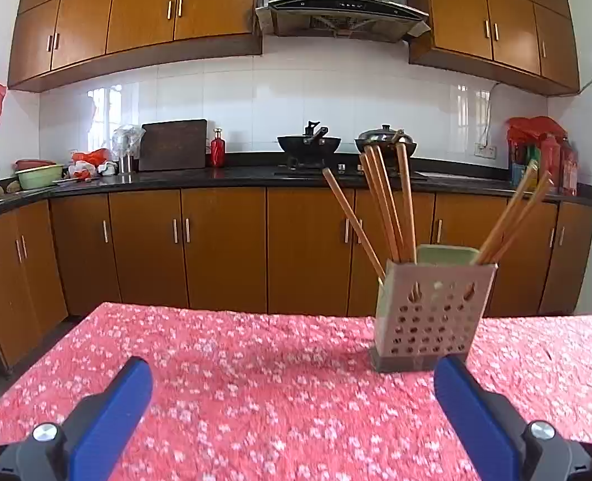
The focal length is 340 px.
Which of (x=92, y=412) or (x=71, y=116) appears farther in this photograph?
(x=71, y=116)

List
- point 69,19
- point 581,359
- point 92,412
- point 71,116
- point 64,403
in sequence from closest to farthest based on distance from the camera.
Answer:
1. point 92,412
2. point 64,403
3. point 581,359
4. point 69,19
5. point 71,116

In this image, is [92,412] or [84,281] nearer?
[92,412]

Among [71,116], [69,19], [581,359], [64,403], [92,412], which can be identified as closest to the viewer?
[92,412]

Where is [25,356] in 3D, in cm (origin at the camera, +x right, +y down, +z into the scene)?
(-130.5, 52.9, 119.5)

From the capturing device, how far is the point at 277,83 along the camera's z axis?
1.89 meters

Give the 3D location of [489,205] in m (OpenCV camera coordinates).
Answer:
(0.952, -0.189, 1.491)

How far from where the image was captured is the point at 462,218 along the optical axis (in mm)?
1509

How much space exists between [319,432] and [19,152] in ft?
8.31

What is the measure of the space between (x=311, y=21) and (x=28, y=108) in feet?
6.51

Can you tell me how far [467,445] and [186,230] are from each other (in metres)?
1.54

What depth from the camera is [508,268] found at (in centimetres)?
157.8

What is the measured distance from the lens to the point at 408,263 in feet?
1.14

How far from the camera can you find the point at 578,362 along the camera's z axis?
0.37 m

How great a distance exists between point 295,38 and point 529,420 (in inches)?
83.54

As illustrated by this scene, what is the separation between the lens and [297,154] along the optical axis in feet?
5.46

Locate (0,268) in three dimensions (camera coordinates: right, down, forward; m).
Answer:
(-1.297, 0.090, 1.081)

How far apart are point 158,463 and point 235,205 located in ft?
4.26

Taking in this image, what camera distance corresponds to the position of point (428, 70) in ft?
6.13

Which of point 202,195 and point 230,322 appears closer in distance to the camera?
point 230,322

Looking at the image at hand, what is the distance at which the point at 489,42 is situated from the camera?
146.9cm

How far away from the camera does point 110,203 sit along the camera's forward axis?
147.1cm

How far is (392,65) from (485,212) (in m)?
1.06
